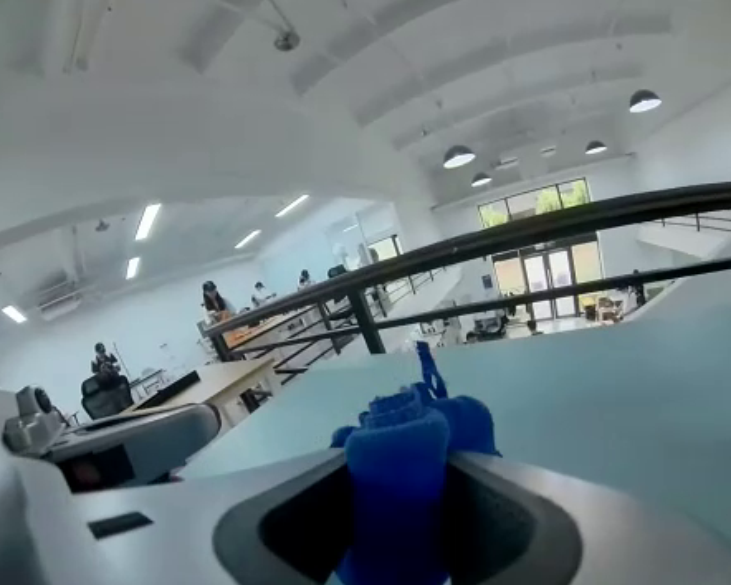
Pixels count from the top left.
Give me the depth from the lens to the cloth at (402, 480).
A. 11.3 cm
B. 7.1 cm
B. 7.1 cm

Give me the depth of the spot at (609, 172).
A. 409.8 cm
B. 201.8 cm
A. 409.8 cm

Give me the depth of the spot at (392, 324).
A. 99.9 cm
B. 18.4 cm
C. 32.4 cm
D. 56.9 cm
A. 99.9 cm

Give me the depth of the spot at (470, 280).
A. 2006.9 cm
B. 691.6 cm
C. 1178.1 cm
B. 691.6 cm

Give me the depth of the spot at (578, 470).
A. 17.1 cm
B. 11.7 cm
A. 17.1 cm

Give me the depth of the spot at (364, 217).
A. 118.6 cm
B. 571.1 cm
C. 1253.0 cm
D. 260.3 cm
B. 571.1 cm

